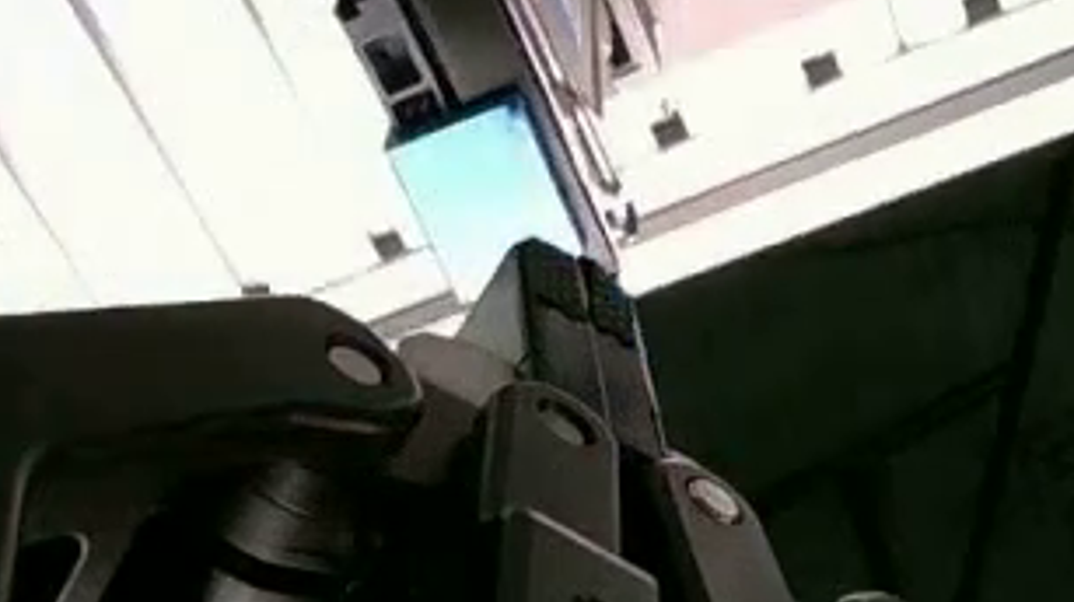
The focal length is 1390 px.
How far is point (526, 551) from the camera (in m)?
0.096
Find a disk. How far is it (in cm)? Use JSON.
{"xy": [484, 194], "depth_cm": 19.4}
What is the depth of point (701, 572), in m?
0.115
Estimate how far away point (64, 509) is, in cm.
9.3
